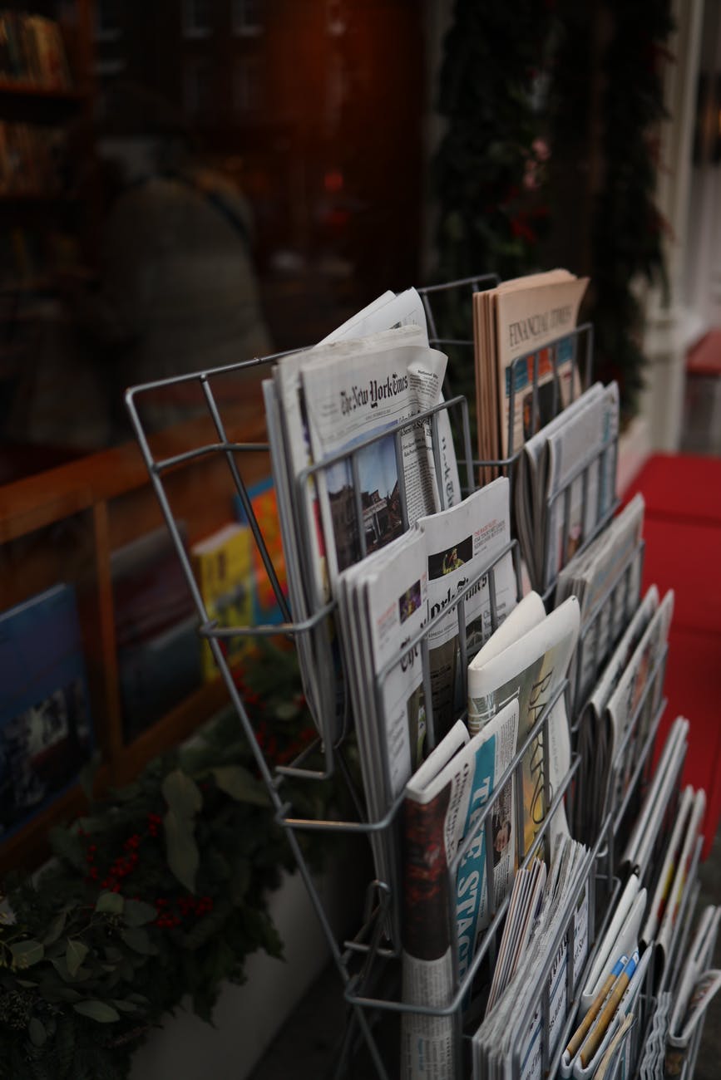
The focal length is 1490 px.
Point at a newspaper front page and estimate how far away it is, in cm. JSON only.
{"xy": [453, 575], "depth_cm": 122.1}
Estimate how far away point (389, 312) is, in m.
1.244
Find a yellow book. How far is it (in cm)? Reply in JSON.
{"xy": [225, 589], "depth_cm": 209.2}
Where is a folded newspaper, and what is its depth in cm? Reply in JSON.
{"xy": [360, 472], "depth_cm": 116.4}
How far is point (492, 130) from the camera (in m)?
2.084
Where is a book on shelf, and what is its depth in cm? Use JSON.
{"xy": [154, 630], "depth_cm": 196.0}
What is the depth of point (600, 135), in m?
3.116
